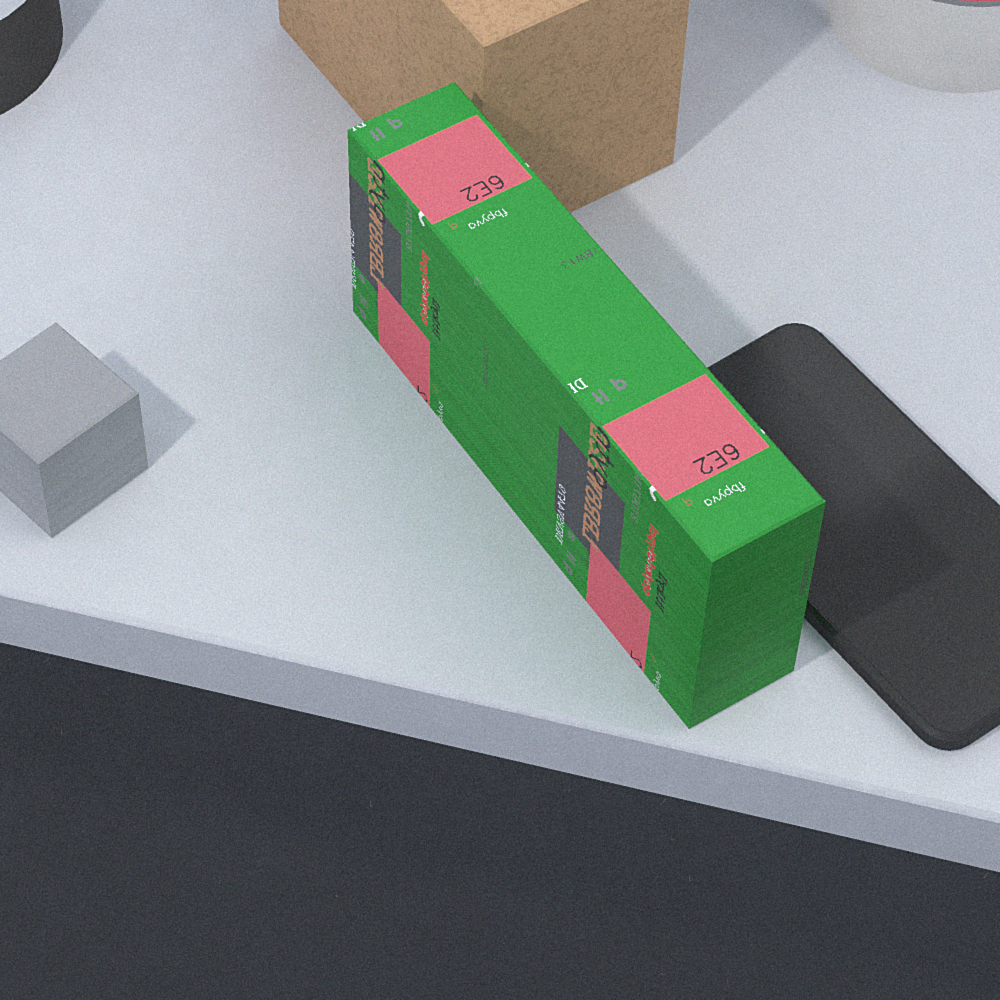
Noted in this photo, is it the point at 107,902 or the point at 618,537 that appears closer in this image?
the point at 618,537

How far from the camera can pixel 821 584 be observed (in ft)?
2.76

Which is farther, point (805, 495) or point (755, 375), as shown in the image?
point (755, 375)

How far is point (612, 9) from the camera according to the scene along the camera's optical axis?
2.863 ft

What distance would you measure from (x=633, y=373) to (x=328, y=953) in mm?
781

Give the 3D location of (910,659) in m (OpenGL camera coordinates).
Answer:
(0.118, -0.046, -0.826)

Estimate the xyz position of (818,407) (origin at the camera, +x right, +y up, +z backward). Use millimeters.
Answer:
(98, 28, -881)

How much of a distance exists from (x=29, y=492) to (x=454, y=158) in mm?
159

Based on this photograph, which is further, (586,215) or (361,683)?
(586,215)

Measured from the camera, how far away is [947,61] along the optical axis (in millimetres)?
963

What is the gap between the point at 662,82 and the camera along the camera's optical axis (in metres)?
0.92

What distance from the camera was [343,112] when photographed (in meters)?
0.96

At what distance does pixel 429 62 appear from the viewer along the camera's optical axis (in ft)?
2.92

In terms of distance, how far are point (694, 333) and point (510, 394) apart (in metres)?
0.10

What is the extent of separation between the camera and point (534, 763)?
0.84 m

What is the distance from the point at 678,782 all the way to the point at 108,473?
0.19 meters

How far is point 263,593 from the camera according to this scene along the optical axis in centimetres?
84.5
